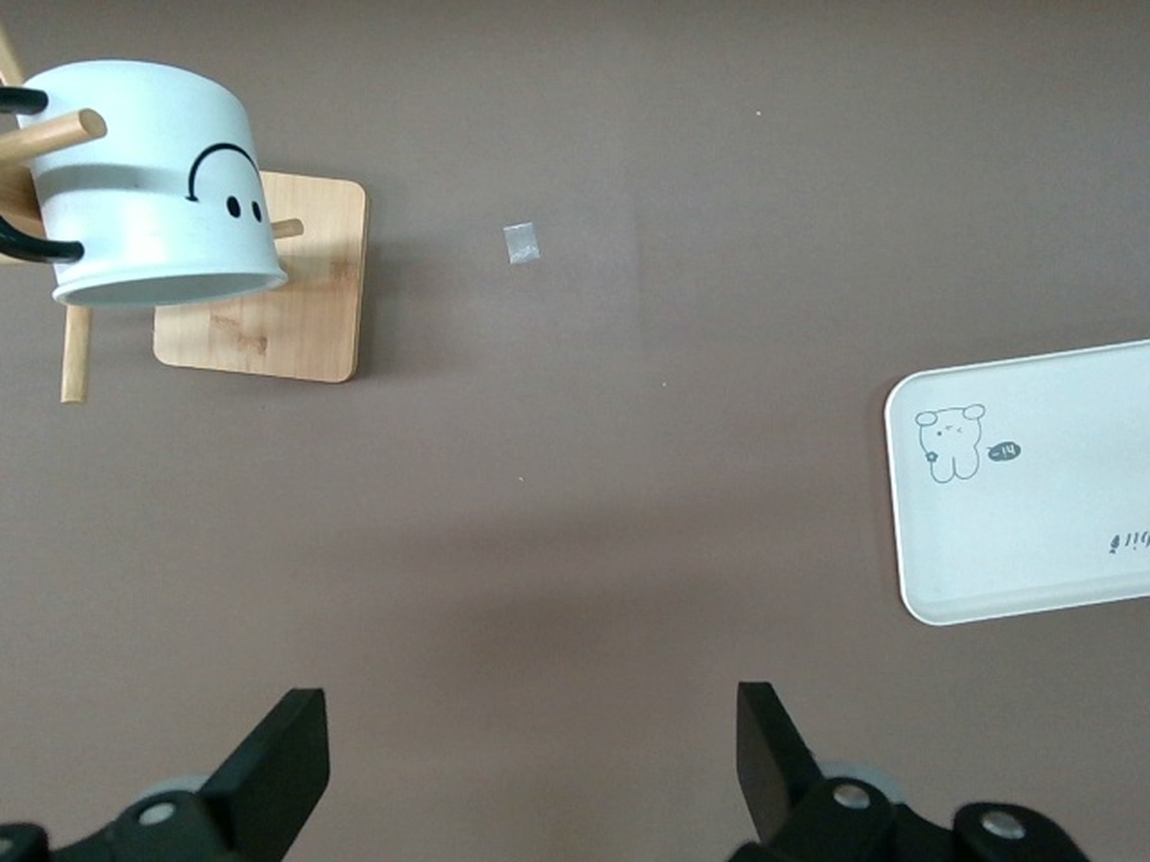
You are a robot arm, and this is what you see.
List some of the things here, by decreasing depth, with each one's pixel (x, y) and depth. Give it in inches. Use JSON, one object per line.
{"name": "white rectangular tray", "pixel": [1019, 485], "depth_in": 23.1}
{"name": "clear tape piece", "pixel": [521, 239], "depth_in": 22.1}
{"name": "wooden mug rack", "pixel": [308, 327], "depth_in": 21.9}
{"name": "white mug", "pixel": [169, 207], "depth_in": 10.9}

